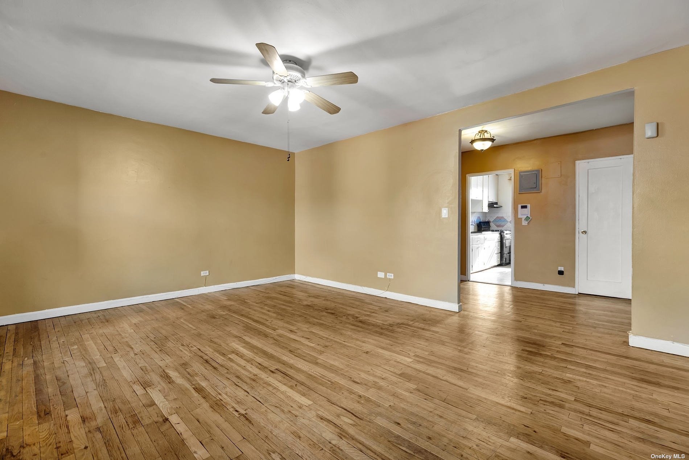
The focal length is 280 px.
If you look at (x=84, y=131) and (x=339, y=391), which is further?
(x=84, y=131)

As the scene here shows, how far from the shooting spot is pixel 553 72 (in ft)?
9.64

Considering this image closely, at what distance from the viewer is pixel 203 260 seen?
5.03 m

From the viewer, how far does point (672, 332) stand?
260cm

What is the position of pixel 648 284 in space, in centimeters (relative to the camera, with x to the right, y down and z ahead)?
(291, 52, 271)

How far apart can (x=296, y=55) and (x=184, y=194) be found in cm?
329

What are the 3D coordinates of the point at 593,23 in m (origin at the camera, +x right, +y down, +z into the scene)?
(1.97, -1.63, 2.24)

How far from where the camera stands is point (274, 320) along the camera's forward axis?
3619 millimetres

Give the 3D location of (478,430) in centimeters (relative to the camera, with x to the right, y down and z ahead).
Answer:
(78, 116, 165)

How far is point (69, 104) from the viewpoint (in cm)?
378

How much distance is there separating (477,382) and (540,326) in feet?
5.84

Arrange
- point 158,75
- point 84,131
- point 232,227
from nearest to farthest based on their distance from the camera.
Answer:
point 158,75, point 84,131, point 232,227

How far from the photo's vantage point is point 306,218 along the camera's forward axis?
6188 millimetres

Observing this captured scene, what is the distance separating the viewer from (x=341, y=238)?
5480mm

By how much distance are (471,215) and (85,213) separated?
841cm

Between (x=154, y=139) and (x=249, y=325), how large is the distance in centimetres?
335

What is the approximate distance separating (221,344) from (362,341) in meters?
1.45

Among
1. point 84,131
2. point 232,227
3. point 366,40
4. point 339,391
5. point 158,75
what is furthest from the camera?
point 232,227

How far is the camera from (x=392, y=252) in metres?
4.70

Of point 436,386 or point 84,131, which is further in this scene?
point 84,131

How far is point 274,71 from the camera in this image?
2393 millimetres

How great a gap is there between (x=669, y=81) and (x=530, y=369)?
2.93 meters

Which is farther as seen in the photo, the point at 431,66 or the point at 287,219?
the point at 287,219
